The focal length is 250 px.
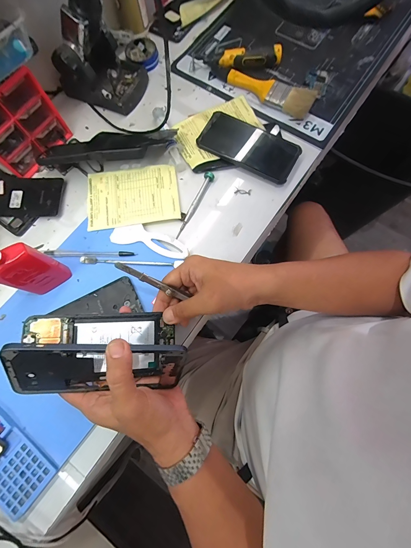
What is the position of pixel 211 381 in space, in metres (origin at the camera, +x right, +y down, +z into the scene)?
(0.012, 0.215, 0.510)

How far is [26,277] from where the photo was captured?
1.070 feet

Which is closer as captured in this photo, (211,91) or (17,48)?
(17,48)

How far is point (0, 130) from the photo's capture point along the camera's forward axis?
0.38 metres

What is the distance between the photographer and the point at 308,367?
30.6 centimetres

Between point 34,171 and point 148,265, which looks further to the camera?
point 34,171

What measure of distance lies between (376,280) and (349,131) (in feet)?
3.37

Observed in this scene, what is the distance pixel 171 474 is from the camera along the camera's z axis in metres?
0.26

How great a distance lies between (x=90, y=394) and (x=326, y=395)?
0.24 meters

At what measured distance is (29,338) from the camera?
0.885 feet

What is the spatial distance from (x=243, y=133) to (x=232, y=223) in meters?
0.17

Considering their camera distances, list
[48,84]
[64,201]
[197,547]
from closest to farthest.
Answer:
[197,547] < [64,201] < [48,84]

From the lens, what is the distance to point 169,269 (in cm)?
38.3

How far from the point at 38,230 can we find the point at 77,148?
0.16 m

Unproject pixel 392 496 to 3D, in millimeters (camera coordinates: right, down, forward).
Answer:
(115, 137, 157)

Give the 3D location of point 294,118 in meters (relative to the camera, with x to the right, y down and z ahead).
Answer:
(0.162, -0.283, 0.463)

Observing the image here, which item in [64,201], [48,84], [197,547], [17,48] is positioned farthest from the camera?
[48,84]

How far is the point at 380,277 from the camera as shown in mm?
334

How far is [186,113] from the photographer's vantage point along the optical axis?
0.49 metres

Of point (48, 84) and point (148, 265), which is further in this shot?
point (48, 84)

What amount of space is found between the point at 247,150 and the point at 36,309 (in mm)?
414

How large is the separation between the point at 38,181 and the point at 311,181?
85.9 cm

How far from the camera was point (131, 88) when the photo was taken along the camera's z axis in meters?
0.46
